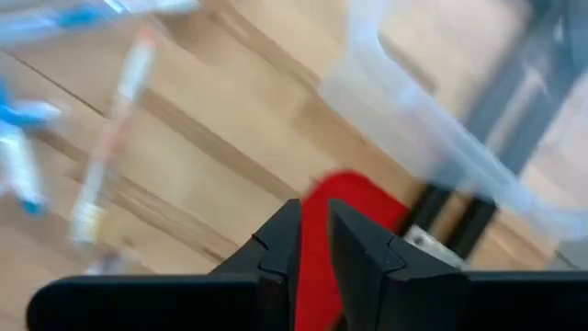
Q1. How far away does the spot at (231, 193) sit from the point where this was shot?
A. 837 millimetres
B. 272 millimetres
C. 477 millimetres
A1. B.

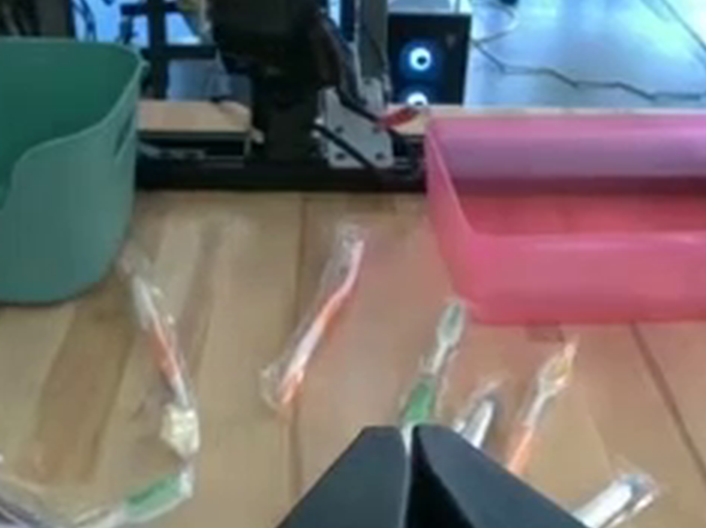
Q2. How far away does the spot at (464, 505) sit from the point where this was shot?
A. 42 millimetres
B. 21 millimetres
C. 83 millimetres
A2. C.

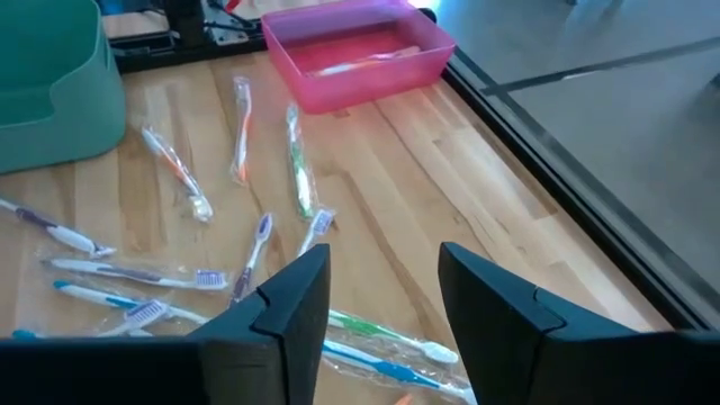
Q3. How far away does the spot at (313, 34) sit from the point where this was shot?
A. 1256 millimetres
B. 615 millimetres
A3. B.

